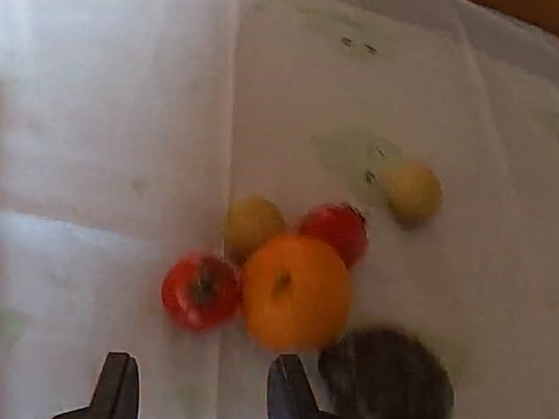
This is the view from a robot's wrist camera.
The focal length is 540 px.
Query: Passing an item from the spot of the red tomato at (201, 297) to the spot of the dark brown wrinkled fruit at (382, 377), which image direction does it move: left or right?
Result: Right
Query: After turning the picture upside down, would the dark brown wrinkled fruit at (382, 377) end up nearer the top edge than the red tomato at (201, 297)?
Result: Yes
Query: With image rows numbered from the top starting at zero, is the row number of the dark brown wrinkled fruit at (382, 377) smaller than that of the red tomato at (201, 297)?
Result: No
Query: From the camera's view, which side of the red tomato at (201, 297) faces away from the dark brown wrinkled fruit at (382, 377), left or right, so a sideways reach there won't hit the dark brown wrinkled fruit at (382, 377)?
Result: Left
